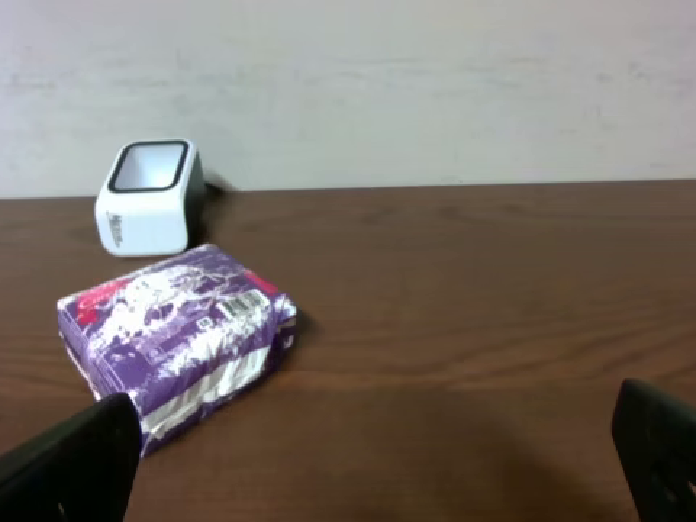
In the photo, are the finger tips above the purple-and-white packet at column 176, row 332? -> No.
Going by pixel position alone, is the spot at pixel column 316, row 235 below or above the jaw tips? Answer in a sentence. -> In the photo, the spot at pixel column 316, row 235 is above the jaw tips.
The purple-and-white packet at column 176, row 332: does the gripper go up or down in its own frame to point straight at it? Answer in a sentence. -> For pointing at the purple-and-white packet at column 176, row 332, the required vertical shift in the gripper's frame is down.
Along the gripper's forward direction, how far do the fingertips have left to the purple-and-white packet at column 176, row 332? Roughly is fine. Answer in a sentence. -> Only counting the approach direction, the purple-and-white packet at column 176, row 332 is forward of the fingertip plane by 16 centimetres.
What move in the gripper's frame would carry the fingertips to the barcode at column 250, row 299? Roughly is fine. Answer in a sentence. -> In gripper coordinates, the offset from the fingertips to the barcode at column 250, row 299 is 8 centimetres to the left, 8 centimetres down and 20 centimetres forward.
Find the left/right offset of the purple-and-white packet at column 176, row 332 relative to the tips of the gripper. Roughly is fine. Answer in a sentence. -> For the fingers to line up with the purple-and-white packet at column 176, row 332, the hand should shift 12 centimetres to the left.
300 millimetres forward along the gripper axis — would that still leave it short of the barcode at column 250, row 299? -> no
